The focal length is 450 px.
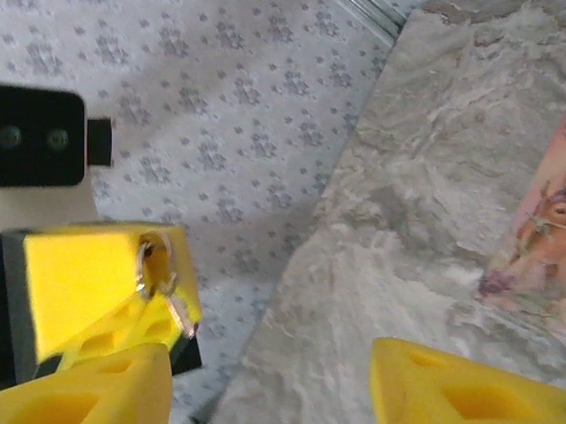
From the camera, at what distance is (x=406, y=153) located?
55.9cm

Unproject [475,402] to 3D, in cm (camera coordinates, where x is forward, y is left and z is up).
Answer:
(7.5, -3.1, -3.1)

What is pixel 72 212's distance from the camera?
19.2cm

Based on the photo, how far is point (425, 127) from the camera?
0.550 m

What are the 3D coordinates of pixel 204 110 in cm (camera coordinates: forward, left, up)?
(66.7, 11.8, 15.4)

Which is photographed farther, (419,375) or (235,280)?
(235,280)

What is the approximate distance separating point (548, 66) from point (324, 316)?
13.91 inches

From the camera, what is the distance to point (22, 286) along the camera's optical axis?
0.419ft

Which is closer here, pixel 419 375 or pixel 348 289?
pixel 419 375

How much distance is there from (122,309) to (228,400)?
1.865 ft

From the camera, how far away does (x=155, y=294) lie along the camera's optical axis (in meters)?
0.116

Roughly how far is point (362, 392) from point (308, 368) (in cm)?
9.4

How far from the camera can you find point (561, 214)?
0.263 m

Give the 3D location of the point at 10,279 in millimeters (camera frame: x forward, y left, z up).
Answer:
(142, 88, -22)

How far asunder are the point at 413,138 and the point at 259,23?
311 mm

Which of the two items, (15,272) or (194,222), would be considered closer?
(15,272)

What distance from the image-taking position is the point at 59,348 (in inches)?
4.49

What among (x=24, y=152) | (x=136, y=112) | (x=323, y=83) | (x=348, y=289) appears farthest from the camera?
(x=323, y=83)

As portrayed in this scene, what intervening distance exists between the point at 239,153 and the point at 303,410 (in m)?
0.377

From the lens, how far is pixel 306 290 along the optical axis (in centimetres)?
60.0

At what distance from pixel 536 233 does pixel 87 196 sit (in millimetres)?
249

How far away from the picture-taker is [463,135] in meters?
0.489

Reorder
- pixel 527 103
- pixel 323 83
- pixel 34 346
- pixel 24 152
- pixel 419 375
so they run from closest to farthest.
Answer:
pixel 419 375
pixel 34 346
pixel 24 152
pixel 527 103
pixel 323 83
